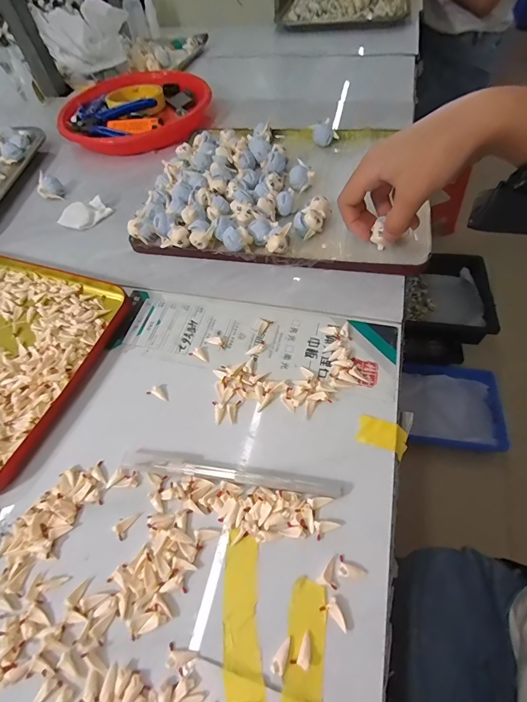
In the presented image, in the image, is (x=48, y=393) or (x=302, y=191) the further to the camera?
(x=302, y=191)

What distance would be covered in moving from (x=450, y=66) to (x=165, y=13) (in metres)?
0.730

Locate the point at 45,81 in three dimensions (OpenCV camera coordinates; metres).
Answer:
(-0.369, -0.457, 0.595)

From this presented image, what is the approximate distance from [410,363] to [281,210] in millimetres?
845

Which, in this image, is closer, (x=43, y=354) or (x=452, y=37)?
(x=43, y=354)

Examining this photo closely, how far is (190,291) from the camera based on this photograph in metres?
0.335

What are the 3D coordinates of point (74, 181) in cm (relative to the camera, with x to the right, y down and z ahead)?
(-24.6, -22.1, 45.7)

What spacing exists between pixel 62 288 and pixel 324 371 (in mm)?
268

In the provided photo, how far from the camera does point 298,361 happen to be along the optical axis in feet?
0.936

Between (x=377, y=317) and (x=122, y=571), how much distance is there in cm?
25.9

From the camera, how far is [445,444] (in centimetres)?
96.5

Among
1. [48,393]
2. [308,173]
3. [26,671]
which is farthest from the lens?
[308,173]

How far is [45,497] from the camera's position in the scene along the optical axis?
237mm

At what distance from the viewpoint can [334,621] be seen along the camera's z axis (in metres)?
0.192

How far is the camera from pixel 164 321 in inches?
12.64

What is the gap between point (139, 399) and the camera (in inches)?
10.97

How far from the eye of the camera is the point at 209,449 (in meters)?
0.252

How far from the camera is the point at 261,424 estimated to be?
0.849 ft

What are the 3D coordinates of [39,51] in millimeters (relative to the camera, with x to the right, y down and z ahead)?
(-368, -493, 578)

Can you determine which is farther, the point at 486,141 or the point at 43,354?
the point at 43,354

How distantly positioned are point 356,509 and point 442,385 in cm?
92.7

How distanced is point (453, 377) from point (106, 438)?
102.4 centimetres

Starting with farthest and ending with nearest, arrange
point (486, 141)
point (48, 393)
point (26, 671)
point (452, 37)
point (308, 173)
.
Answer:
point (452, 37), point (308, 173), point (48, 393), point (486, 141), point (26, 671)
